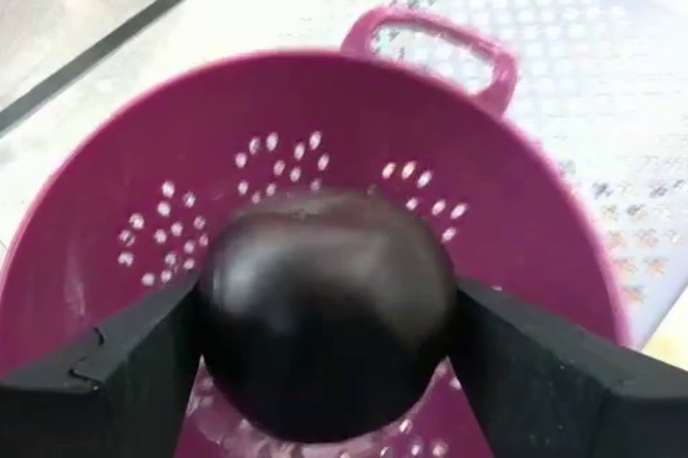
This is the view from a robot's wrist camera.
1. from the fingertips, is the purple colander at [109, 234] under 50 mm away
No.
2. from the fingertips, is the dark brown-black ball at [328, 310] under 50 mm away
Yes.
